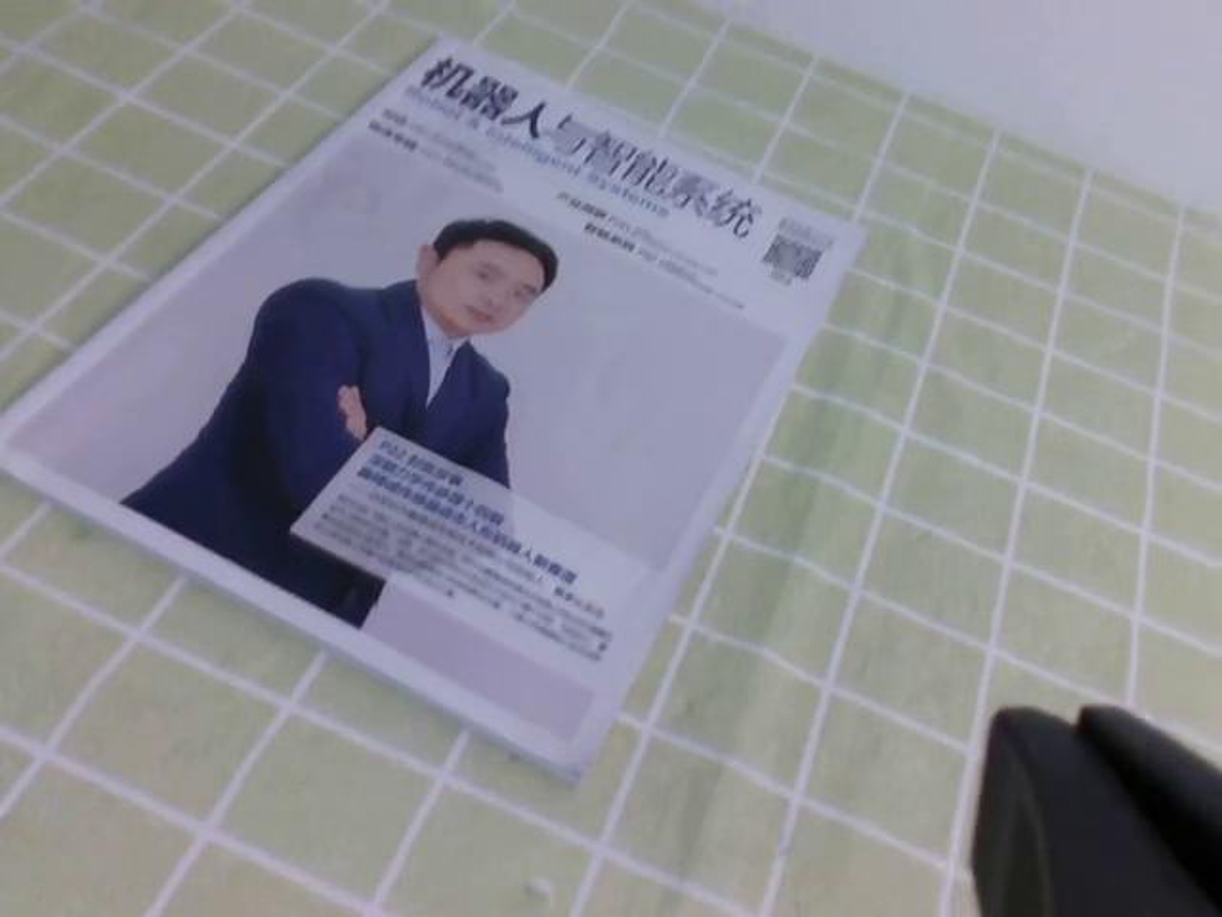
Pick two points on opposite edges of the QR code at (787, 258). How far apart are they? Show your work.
Real span ~ 2.1 cm
Edges: (767, 248), (812, 270)
Span in pixels = sqrt((812 - 767)**2 + (270 - 248)**2) = 50 px
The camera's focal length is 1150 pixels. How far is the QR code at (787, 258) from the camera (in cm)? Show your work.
Distance from the camera = focal length * real span / span in pixels = 1150 * 2.1 / 50 = 48.3 cm
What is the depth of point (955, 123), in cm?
58.8
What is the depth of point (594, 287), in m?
0.461
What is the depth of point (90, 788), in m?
0.310
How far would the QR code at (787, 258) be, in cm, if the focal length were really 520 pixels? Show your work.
Distance from the camera = focal length * real span / span in pixels = 520 * 2.1 / 50 = 21.8 cm
